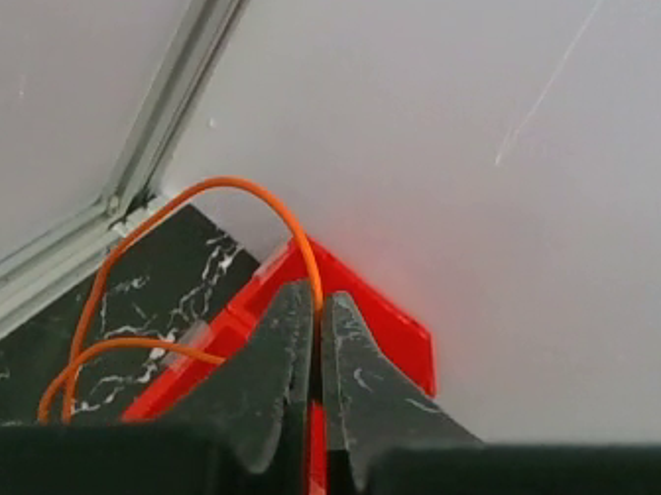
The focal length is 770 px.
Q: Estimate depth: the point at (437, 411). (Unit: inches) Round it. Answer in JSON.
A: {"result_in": 4}
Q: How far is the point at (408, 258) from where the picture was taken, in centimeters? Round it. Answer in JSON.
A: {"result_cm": 62}
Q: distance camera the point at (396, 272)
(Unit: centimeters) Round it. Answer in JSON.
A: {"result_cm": 64}
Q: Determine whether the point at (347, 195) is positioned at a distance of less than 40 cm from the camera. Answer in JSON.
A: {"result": false}
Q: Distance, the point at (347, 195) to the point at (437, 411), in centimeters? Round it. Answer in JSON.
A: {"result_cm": 53}
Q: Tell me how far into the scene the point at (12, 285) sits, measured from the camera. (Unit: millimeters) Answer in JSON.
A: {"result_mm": 594}
